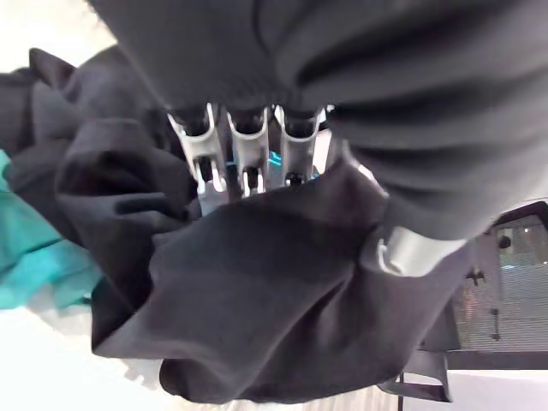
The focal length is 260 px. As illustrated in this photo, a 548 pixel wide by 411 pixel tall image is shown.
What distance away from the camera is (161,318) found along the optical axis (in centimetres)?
11.8

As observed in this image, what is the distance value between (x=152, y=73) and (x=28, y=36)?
242 mm

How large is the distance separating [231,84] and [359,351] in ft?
0.427

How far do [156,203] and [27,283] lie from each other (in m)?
0.090

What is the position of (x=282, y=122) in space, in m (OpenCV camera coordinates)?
(0.001, -0.039, 0.110)

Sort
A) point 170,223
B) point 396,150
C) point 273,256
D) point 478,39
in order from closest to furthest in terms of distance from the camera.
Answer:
point 478,39 → point 396,150 → point 273,256 → point 170,223

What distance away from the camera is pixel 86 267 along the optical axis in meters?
0.174

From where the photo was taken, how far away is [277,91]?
0.227ft

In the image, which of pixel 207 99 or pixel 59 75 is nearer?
pixel 207 99

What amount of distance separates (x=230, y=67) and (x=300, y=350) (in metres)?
0.127

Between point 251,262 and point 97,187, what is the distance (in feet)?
0.409

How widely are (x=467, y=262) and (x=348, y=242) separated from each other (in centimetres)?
6.8

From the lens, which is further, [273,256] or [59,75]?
[59,75]

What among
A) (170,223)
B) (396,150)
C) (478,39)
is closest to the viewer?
(478,39)

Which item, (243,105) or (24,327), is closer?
(243,105)

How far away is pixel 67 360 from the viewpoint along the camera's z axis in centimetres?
17.1

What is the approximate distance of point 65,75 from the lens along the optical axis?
0.191m

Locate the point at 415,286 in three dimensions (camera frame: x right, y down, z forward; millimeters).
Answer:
(66, 35, 127)

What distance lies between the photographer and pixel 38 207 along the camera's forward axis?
0.155 metres

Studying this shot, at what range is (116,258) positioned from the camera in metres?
0.149

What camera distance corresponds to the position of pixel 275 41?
5.4 cm

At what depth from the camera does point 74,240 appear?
159 millimetres

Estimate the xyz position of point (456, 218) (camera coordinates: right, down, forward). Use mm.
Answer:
(45, 1, 67)
